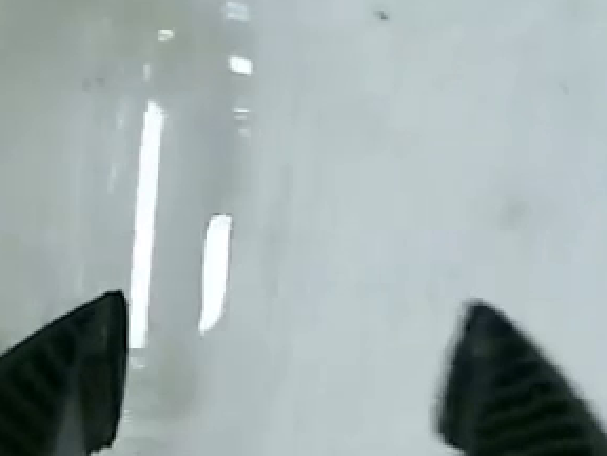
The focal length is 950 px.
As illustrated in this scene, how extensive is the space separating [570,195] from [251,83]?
0.233ft

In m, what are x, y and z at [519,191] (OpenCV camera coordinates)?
(0.044, -0.008, 0.201)

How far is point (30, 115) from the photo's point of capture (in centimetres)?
17.5

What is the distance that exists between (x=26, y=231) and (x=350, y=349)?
72 mm

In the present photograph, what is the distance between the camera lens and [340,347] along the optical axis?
0.202 meters

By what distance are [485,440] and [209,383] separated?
99mm

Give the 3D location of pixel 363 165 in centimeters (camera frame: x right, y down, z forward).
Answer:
(1.2, -1.2, 19.2)

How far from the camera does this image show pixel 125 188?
0.183 m

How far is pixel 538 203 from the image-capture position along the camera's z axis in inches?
7.98

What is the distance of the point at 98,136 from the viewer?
17.9 cm

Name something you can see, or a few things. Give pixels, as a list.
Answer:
- clear bottle (192,210)

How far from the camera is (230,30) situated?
0.179 m

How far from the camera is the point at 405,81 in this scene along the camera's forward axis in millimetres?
189

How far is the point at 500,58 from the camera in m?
0.193
